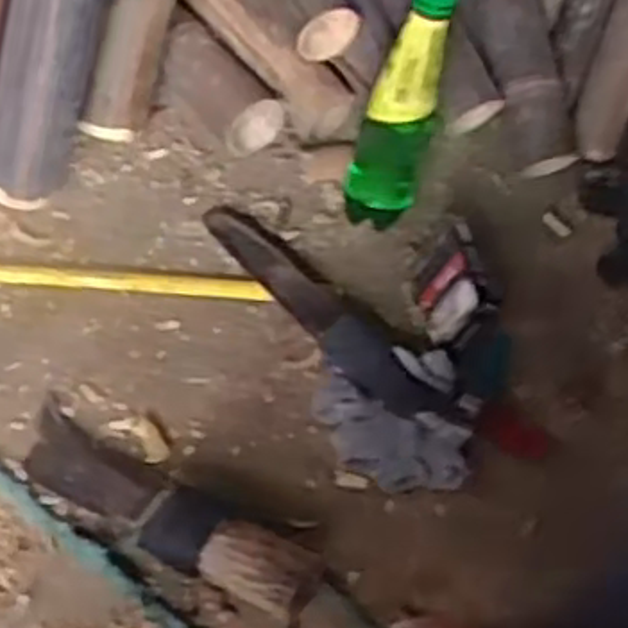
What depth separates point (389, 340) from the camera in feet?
2.697

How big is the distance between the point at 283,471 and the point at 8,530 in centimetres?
19.2

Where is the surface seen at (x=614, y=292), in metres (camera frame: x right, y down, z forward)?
(0.239, -0.017, 0.908)

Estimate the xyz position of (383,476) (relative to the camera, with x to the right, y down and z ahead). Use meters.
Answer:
(0.048, 0.113, 0.771)

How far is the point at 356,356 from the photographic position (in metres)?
0.813

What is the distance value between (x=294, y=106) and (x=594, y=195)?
10.64 inches

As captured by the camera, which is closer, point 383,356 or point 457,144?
point 383,356

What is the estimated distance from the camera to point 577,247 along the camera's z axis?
0.949 metres

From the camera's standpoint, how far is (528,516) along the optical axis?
2.509ft

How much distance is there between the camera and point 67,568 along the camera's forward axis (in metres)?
0.696

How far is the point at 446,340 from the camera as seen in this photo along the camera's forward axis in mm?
834

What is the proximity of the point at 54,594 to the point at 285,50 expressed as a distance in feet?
1.664

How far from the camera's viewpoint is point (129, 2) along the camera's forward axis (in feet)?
2.859

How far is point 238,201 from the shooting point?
36.46 inches

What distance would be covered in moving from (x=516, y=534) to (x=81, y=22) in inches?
18.71

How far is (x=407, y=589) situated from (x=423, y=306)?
22.8 centimetres

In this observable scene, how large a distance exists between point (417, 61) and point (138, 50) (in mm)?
231

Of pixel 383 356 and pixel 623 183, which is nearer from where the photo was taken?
pixel 383 356

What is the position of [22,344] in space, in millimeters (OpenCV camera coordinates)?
(-213, 22, 802)

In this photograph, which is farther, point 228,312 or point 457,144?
point 457,144

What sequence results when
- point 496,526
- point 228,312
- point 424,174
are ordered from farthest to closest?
point 424,174 → point 228,312 → point 496,526

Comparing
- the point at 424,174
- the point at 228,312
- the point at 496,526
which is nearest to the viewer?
the point at 496,526

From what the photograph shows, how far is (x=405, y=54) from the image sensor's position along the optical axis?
814 millimetres
